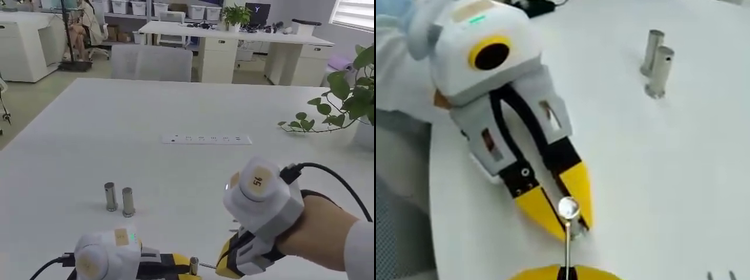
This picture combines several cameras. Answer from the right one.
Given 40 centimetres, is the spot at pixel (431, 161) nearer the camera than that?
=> yep
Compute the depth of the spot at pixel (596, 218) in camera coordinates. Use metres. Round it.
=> Depth: 0.18 metres.
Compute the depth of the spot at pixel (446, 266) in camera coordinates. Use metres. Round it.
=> Depth: 0.16 metres.
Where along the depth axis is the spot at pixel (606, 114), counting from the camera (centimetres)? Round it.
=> The camera is 25 centimetres from the spot at pixel (606, 114).
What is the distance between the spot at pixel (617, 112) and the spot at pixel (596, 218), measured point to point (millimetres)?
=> About 123 millimetres apart.
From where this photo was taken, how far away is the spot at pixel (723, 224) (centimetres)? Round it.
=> The spot at pixel (723, 224) sits about 16 centimetres away.
